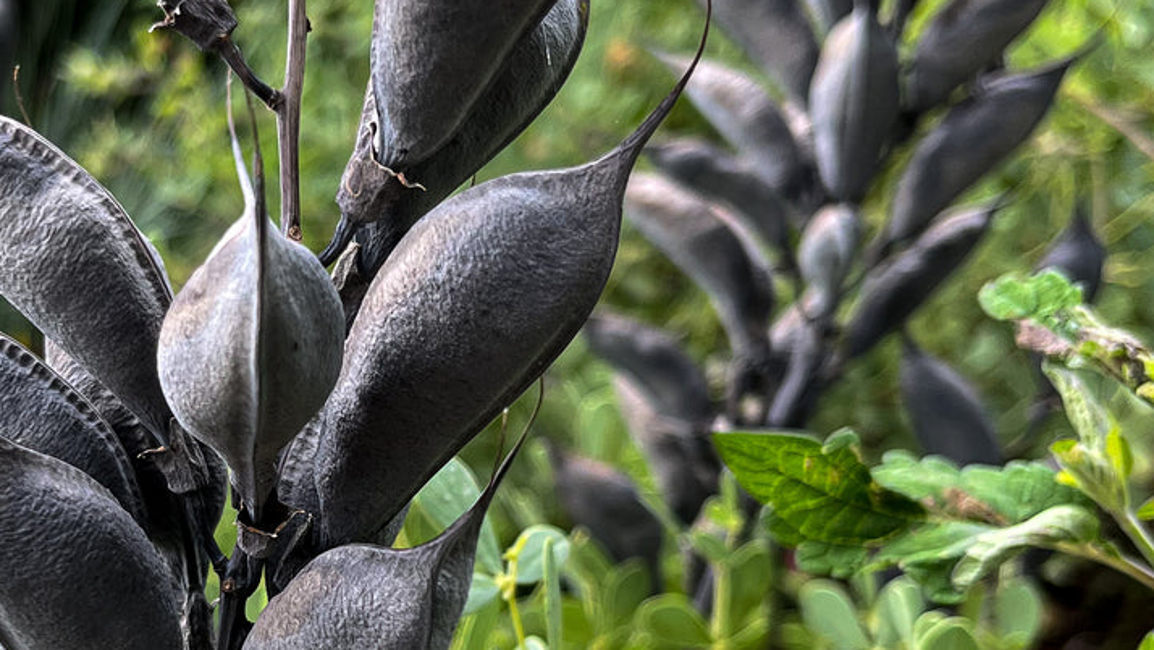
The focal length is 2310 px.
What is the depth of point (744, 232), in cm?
38.4
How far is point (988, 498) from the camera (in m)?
0.25
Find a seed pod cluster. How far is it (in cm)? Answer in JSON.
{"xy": [844, 44], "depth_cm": 35.7}
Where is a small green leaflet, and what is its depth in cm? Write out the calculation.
Position in the image: (815, 493)
Edges: (720, 432), (897, 536)
Size in pixels = sqrt((897 - 720)**2 + (536 - 432)**2) = 205 px
Real size ~ 2.4 cm
Distance from the camera = focal length * real size / size in pixels = 2310 * 2.4 / 205 = 27.0 cm
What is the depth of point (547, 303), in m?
0.18
